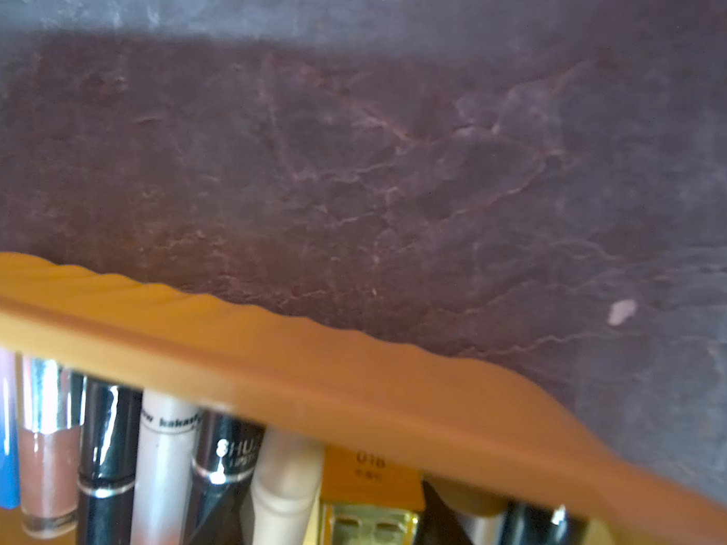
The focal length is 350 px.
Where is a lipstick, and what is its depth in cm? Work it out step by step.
Pixel: (111, 408)
Edges: (78, 476), (133, 480)
Size in the image = sqrt((133 - 78)**2 + (480 - 476)**2) = 55 px
Actual size ~ 1.8 cm
Distance = focal length * actual size / size in the image = 350 * 1.8 / 55 = 11.5 cm
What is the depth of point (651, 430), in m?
0.10
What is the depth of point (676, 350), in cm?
9.4
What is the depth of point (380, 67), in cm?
9.3
